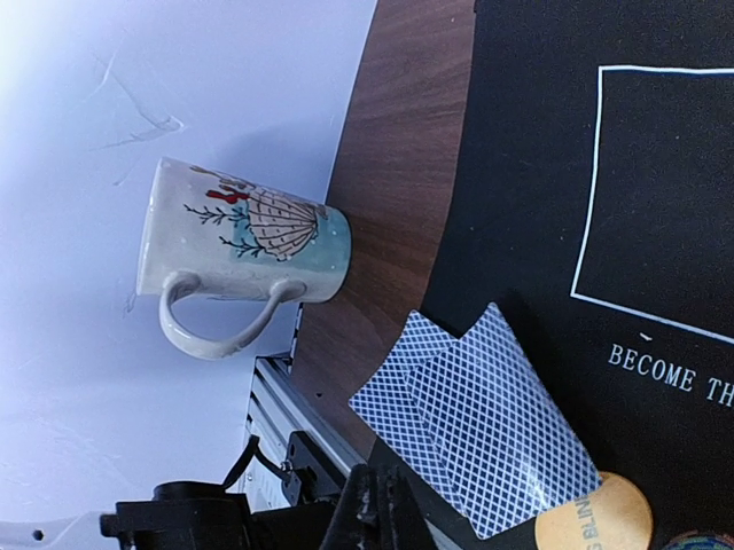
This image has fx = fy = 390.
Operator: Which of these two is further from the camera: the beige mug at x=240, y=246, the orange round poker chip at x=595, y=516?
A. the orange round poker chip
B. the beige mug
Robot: B
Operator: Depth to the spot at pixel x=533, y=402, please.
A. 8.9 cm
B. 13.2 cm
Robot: B
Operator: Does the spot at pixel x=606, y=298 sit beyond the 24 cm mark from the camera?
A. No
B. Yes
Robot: A
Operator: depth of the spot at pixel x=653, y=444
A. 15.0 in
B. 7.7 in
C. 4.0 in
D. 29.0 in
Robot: C
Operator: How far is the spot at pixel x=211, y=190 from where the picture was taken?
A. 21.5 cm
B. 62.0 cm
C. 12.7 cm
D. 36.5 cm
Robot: A
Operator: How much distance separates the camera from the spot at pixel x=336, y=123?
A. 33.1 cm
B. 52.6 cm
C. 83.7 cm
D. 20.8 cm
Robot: A
